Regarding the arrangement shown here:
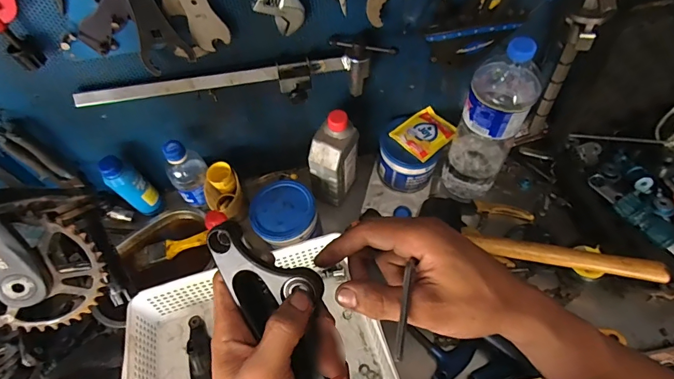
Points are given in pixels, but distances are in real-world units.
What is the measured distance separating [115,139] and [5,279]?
30.2cm

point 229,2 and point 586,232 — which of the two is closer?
point 229,2

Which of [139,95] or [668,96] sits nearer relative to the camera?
[139,95]

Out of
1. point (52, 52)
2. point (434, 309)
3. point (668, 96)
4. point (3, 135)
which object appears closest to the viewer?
point (434, 309)

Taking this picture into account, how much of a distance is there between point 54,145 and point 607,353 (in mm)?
728

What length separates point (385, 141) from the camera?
0.673 m

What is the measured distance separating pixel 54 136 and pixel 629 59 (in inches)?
33.85

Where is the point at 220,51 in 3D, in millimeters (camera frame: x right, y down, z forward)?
(-154, -183, 522)

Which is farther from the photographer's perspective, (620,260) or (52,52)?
(620,260)

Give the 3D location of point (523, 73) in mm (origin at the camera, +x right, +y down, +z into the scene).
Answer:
(256, -160, 548)

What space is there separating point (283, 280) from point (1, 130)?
51.2cm

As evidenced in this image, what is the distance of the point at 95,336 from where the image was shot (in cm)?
61.0

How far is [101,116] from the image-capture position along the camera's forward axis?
0.576 meters

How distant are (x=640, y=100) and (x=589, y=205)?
0.190 meters

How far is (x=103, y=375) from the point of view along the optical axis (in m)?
0.524

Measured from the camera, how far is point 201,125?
24.87 inches

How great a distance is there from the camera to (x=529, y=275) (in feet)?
2.079

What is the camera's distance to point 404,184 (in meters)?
0.698

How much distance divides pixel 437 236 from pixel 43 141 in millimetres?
610

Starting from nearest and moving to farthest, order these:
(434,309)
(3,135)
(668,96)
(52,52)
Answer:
(434,309), (52,52), (3,135), (668,96)

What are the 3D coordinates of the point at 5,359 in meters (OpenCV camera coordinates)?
(-0.508, 0.259, 0.603)

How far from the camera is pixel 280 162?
762mm

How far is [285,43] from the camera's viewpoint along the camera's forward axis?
0.537 meters
